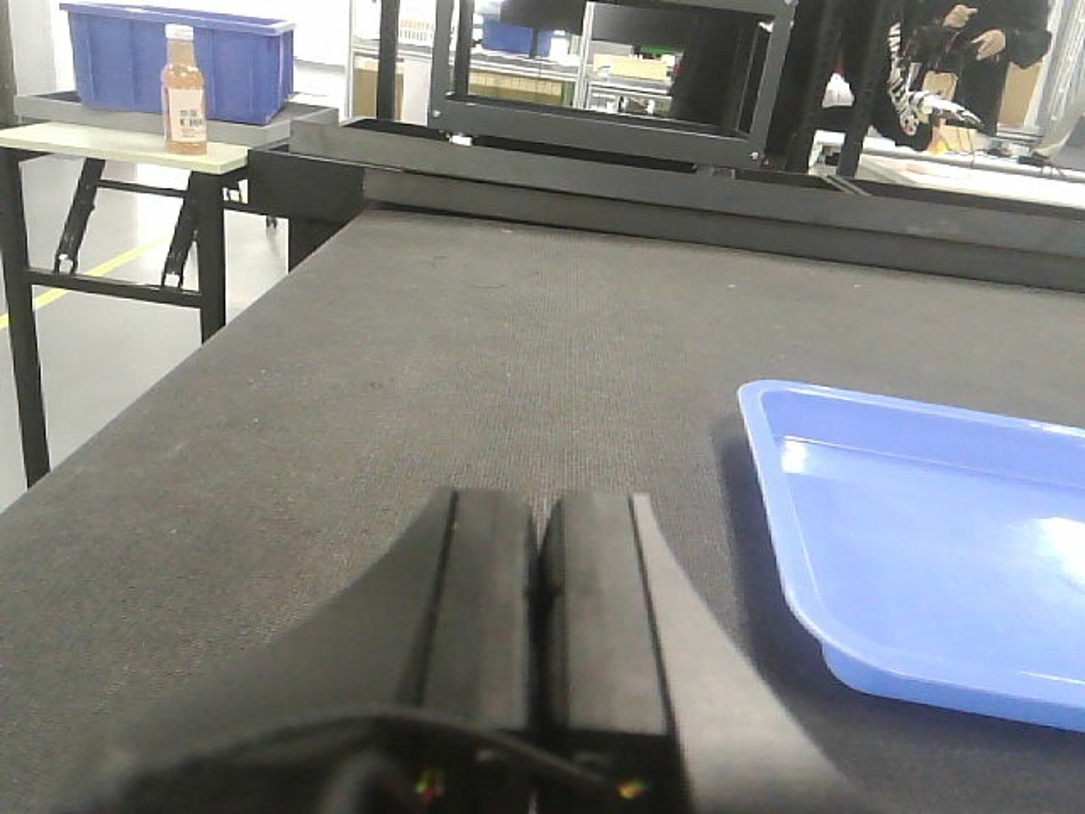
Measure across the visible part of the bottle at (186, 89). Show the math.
Real size ≈ 5.5 cm
Opposite edges: (163, 91), (203, 89)
Size in pixels = √((203 − 163)² + (91 − 89)²) = 40 px
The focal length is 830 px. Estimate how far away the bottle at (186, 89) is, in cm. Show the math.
Distance from the camera = focal length × real size ÷ size in pixels = 830 × 5.5 ÷ 40 = 114.1 cm
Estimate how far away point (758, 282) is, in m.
0.85
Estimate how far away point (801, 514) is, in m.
0.44
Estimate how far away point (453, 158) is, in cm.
95.0
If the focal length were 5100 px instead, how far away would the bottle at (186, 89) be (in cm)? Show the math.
Distance from the camera = focal length × real size ÷ size in pixels = 5100 × 5.5 ÷ 40 = 701.2 cm
